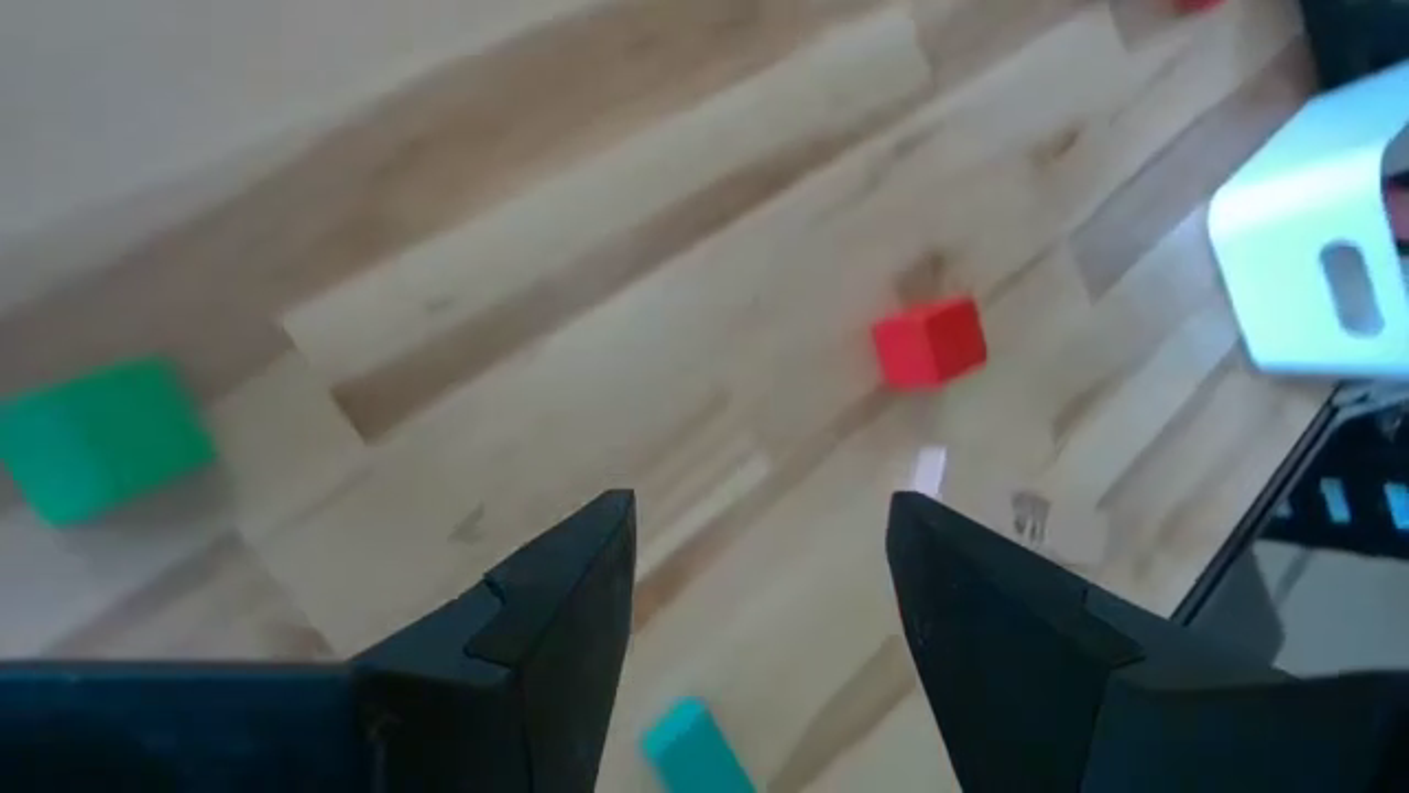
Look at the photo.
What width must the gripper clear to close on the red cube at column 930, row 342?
Maybe 4.3cm.

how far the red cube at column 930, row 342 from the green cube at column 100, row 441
Around 25.9cm.

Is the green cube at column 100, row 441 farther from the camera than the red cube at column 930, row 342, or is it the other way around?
Probably the red cube.

